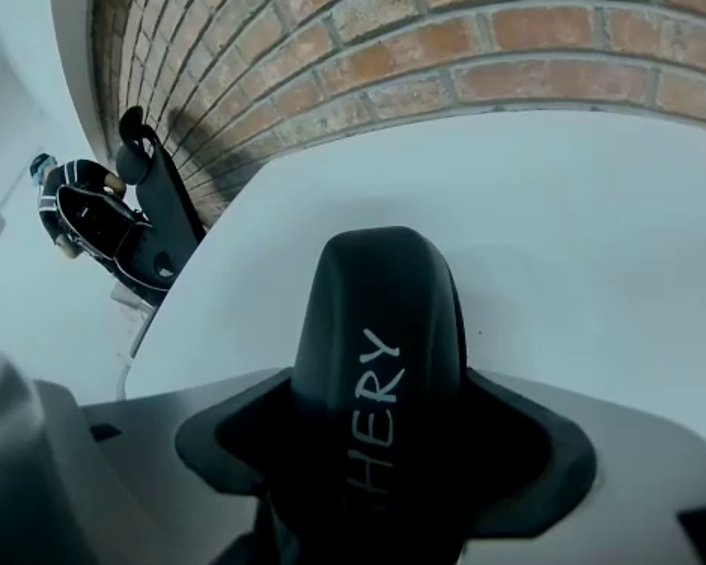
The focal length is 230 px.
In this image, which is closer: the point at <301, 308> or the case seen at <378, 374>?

The case seen at <378, 374>.

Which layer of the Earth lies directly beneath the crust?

The mantle lies directly beneath the Earth's crust.

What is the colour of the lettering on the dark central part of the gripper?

White or light grey

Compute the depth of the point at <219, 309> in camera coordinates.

270 mm.

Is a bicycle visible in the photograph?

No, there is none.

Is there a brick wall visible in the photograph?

Yes, a brick wall is visible along the top of the photograph.

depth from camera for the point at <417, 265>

99 mm.

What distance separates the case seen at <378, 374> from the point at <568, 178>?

208 mm.

